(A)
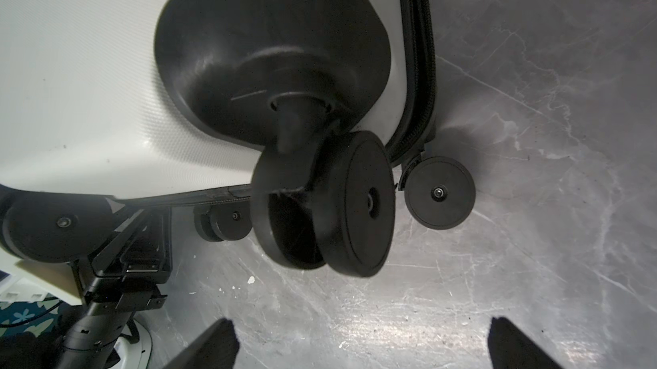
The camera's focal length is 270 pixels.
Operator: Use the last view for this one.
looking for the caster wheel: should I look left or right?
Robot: right
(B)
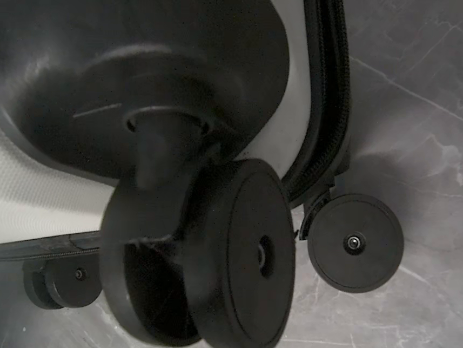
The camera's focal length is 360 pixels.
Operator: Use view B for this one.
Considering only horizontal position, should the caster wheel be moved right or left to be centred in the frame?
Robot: left
